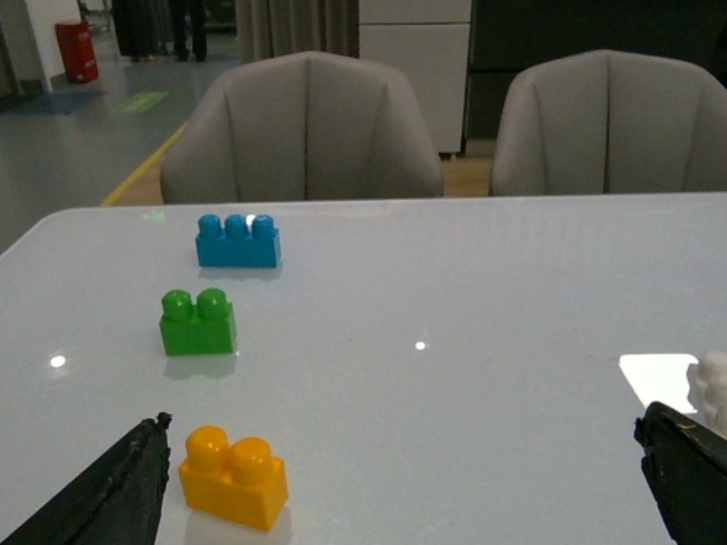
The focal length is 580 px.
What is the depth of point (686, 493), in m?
0.088
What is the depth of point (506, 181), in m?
0.956
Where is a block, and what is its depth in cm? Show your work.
Location: (235, 483)
Opposite edges: (184, 462), (288, 492)
Apparent span = √((288 - 184)² + (492 - 462)²) = 108 px
True span ≈ 7.1 cm
Distance = focal length × true span / apparent span = 580 × 7.1 / 108 = 38.1 cm
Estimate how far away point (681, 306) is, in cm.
60.3
